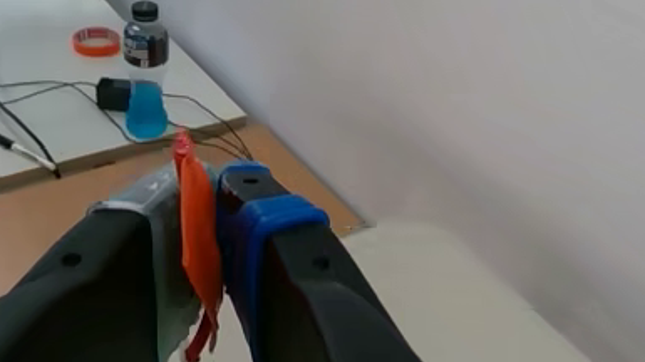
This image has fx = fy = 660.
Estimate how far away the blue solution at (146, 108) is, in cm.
107.7
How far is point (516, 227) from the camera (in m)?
0.759
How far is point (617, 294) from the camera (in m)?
0.671
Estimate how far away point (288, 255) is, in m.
0.094
